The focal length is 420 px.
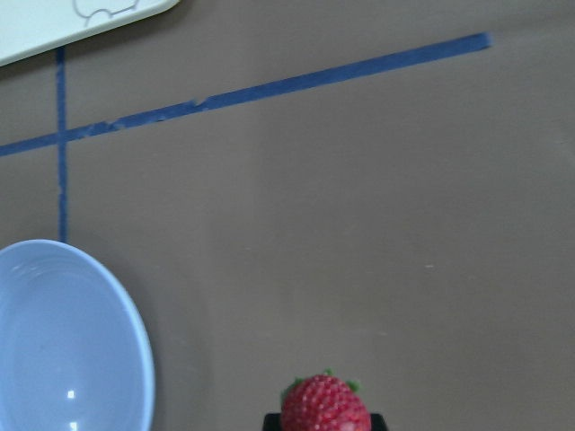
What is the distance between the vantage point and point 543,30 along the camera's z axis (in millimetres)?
227

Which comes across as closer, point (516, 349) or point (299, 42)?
point (516, 349)

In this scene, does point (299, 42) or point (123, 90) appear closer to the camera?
point (299, 42)

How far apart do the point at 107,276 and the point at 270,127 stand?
0.488 ft

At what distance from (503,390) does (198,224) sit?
0.689 ft

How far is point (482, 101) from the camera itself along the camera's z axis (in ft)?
0.769

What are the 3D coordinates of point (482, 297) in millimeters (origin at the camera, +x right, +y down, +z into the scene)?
(106, 46, 226)

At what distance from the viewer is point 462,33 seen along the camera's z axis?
0.792ft

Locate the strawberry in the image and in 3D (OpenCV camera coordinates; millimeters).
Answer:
(325, 406), at (12, 60, 129)

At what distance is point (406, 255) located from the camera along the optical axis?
0.794ft

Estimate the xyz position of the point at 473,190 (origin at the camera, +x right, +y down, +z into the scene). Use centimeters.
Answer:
(10.3, -1.3, 23.3)

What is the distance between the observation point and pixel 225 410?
272mm

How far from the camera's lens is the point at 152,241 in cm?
30.4

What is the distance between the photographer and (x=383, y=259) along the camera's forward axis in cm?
24.6

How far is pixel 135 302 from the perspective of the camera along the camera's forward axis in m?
0.304

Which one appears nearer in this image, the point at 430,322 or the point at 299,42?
the point at 430,322

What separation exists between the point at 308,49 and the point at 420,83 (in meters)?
0.077

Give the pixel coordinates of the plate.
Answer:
(63, 341)

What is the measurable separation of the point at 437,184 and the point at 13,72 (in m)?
0.375
